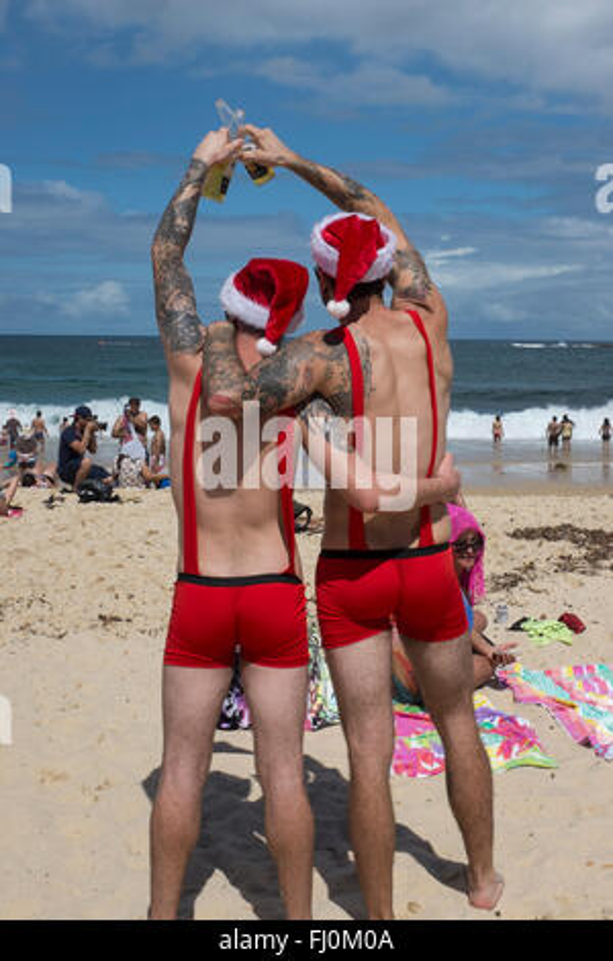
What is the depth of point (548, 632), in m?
6.553
